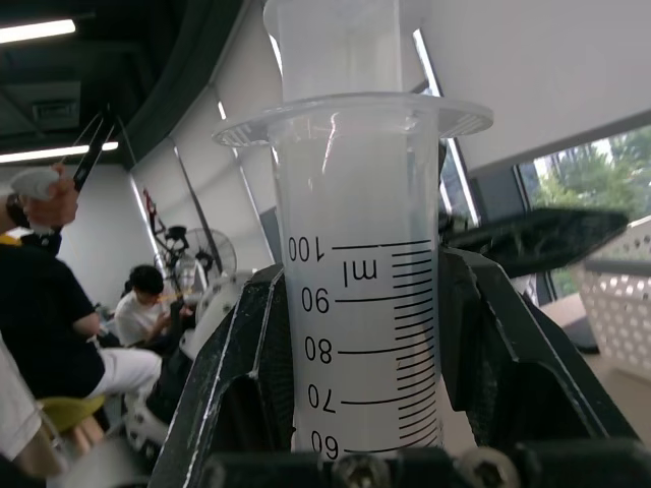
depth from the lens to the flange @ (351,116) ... 3 inches
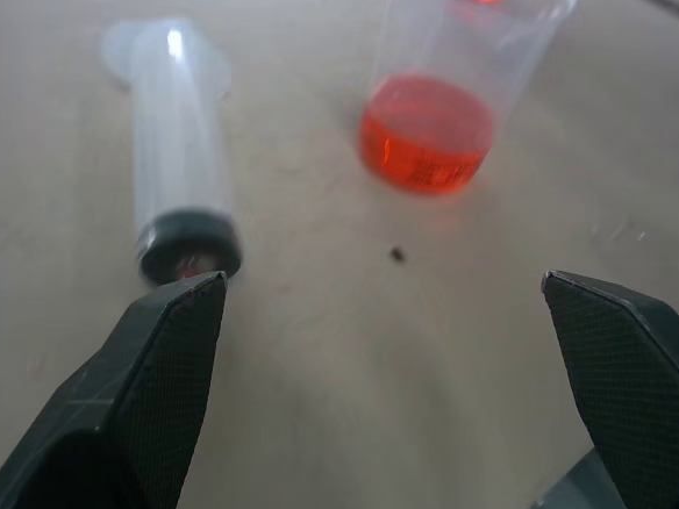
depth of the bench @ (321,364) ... 5 inches
